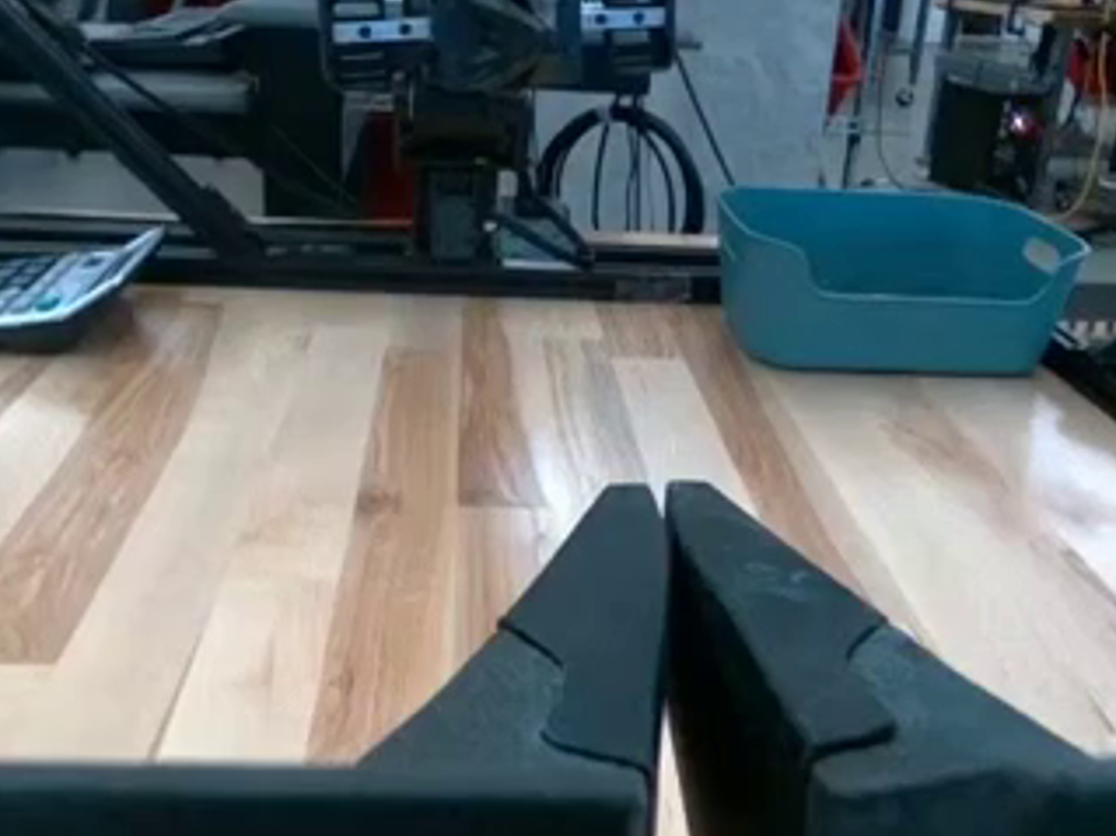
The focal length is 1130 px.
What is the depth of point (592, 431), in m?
0.566
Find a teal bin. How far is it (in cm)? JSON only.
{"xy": [886, 253], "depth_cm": 76.0}
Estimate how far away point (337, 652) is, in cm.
38.6
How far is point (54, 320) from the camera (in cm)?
60.8
